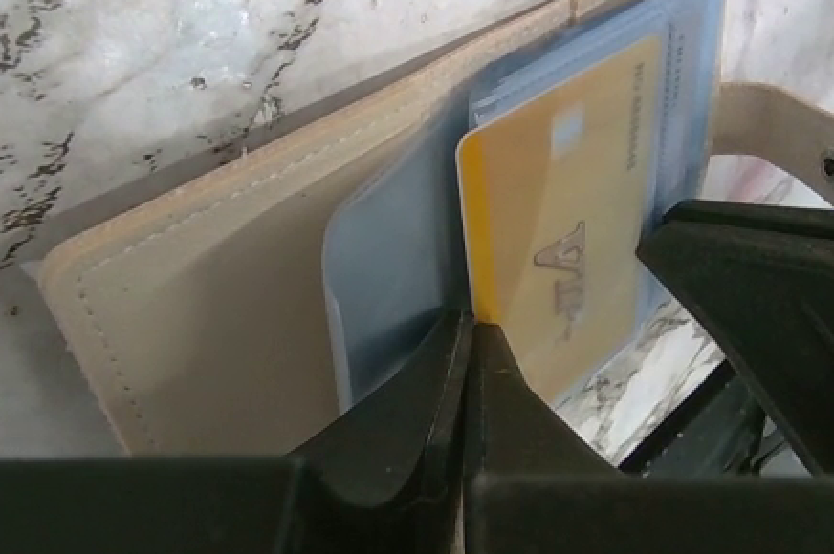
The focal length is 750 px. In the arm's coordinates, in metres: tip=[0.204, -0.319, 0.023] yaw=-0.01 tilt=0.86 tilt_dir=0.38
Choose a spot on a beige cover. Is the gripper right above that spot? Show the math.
Beige cover: pixel (184, 300)
Spot straight below the gripper: (431, 320)
Error right in the image ≈ -0.048 m
Error up in the image ≈ 0.037 m
Image right, in the arm's axes = (cos(yaw), sin(yaw)) = (cos(-0.01), sin(-0.01)) = (1.000, -0.010)
Image up, in the arm's axes = (-sin(yaw), cos(yaw)) = (0.010, 1.000)
Move = error right * image right + error up * image up = -0.048 * (1.000, -0.010) + 0.037 * (0.010, 1.000) = (-0.048, 0.037) m
New position = tip + move = (0.204, -0.319) + (-0.048, 0.037) = (0.156, -0.282) m
Length of the move = sqrt((-0.048)^2 + 0.037^2) = 0.061 m
Lined up (within 0.02 m)? 0.061 >= 0.02, so no
